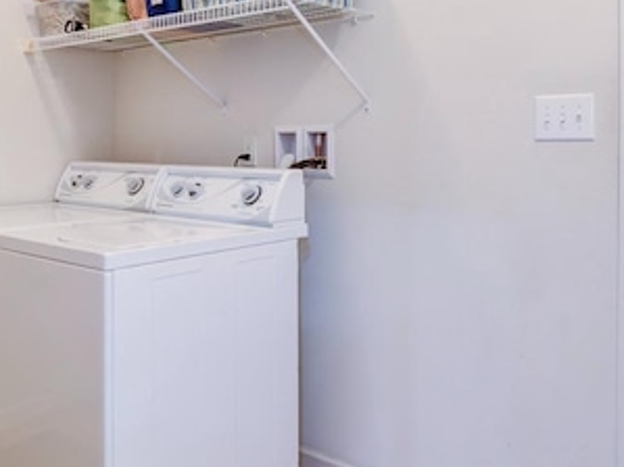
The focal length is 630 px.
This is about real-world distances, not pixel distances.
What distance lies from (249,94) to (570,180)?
1.23 metres

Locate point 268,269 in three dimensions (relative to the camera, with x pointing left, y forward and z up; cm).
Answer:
(11, 181, -10)

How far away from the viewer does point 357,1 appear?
1.89 meters

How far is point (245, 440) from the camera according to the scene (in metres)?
1.81

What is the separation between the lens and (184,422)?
5.44 ft

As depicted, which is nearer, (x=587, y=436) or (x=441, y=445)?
(x=587, y=436)

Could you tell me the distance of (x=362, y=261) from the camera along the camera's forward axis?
1.98 m

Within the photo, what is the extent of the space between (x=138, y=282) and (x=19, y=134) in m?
1.40

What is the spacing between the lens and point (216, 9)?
186cm

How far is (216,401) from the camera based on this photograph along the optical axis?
172 centimetres

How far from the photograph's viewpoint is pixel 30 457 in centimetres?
176

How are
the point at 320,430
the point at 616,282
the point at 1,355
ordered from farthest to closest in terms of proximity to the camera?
the point at 320,430
the point at 1,355
the point at 616,282

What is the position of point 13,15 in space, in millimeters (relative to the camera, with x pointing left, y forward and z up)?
(1128, 2529, 850)

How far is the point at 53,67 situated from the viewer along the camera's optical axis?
8.76 feet

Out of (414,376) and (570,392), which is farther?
(414,376)

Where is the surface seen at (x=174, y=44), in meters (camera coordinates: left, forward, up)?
(0.54, 2.55, 0.76)

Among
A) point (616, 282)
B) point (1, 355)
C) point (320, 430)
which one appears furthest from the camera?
point (320, 430)

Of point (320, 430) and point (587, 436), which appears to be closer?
point (587, 436)

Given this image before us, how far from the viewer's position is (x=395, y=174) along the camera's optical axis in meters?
1.85

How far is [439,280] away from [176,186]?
90 centimetres

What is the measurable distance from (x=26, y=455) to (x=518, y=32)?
5.40 feet

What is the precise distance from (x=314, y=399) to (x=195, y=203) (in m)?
0.76

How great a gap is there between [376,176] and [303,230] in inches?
10.8
